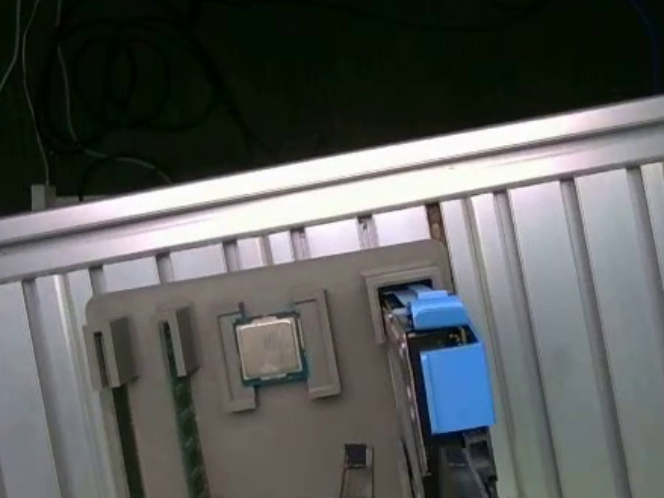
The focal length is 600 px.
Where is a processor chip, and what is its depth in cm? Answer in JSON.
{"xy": [269, 342], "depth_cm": 32.6}
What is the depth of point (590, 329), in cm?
34.9
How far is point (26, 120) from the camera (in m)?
1.188
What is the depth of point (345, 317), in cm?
33.8
